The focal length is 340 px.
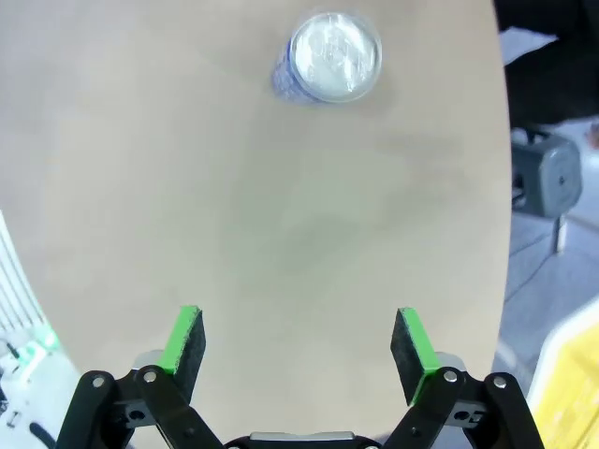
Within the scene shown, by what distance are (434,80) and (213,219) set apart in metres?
0.263

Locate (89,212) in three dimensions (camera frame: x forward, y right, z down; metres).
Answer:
(0.292, -0.212, -0.019)

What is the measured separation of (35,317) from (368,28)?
0.657 m

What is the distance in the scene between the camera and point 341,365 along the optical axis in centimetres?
40.7

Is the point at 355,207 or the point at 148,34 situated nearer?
the point at 148,34

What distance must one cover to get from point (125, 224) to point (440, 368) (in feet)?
1.002

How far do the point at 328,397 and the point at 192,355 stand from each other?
1.215 feet

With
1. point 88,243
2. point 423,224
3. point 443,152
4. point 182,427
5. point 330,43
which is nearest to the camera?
point 182,427

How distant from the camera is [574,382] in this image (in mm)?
500

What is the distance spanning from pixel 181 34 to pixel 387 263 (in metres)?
0.314

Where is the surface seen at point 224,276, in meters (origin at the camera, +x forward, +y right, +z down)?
(0.339, -0.079, 0.046)

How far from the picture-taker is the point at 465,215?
362 millimetres

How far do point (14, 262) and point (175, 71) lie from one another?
0.439 meters

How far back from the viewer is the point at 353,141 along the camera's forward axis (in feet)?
1.030

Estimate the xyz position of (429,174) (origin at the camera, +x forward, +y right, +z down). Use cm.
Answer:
(33.8, 13.6, -6.1)

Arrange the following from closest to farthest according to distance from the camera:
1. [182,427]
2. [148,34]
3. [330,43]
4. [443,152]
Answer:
[182,427]
[330,43]
[148,34]
[443,152]

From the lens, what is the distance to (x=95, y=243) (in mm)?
303

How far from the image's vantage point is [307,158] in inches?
12.31

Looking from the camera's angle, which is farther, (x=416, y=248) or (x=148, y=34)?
(x=416, y=248)

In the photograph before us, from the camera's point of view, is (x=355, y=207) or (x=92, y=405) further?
(x=355, y=207)

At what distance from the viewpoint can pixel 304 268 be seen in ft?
1.150

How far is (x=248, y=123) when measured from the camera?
0.961 ft

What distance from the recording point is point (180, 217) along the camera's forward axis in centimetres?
31.1
